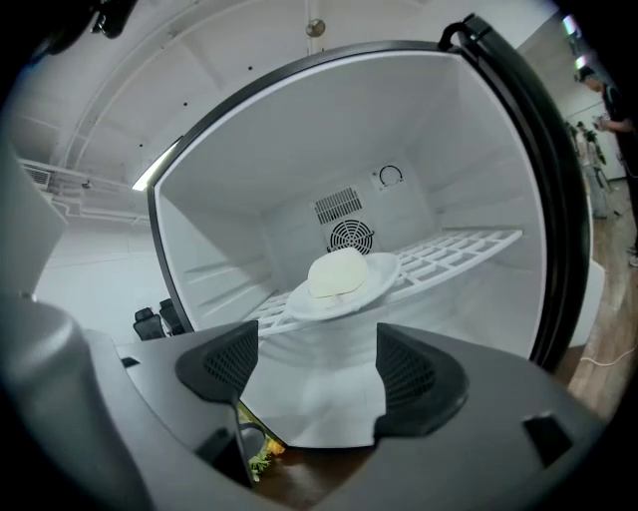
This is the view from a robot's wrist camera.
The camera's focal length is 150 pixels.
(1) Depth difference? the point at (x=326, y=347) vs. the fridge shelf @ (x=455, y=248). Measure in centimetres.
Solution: 18.5
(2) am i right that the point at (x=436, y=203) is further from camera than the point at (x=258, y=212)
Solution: No.
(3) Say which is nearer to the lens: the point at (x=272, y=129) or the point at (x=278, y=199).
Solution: point at (x=272, y=129)
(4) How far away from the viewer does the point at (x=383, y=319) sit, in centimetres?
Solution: 30.3
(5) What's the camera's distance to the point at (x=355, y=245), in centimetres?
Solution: 28.3
